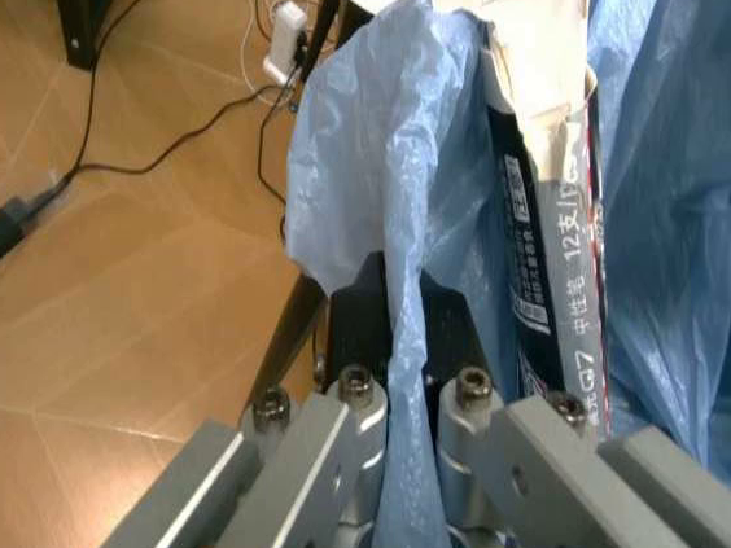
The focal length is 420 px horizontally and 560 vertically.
pixel (337, 84) vs pixel (227, 232) farther: pixel (227, 232)
pixel (49, 191) range from camera: 86.3 cm
which nearer pixel (66, 106) vs pixel (351, 96): pixel (351, 96)
estimated 3D distance, pixel (337, 84) to pixel (66, 106): 111.6 cm
pixel (233, 192) camera range: 104.7 cm
pixel (398, 233) camera distance: 9.9 cm
pixel (351, 96) to pixel (49, 191) straight line: 99.0 cm
